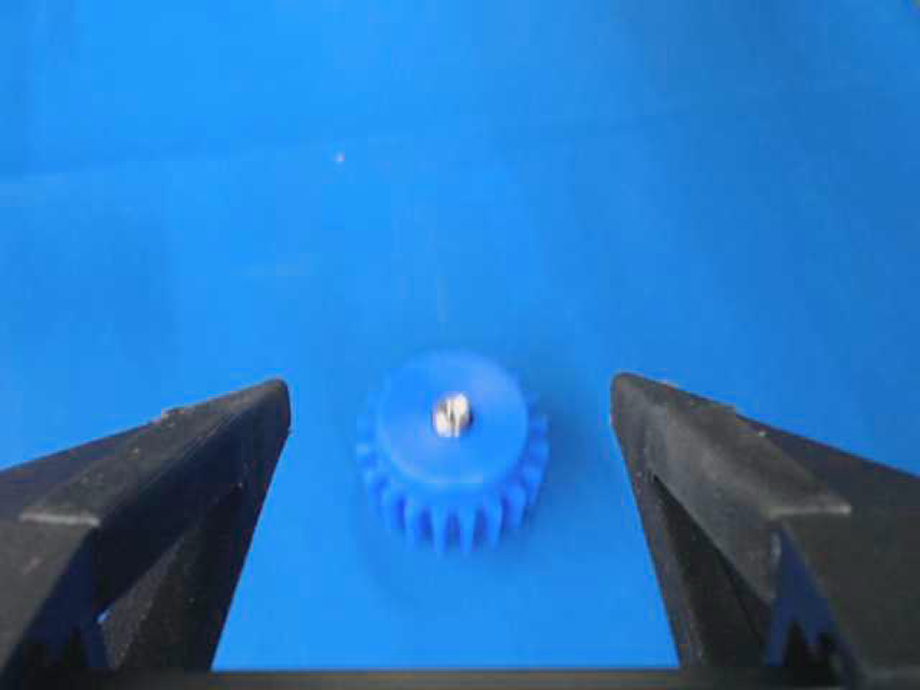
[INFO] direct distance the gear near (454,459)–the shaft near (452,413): 0.015 m
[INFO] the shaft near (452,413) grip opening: 0.012 m
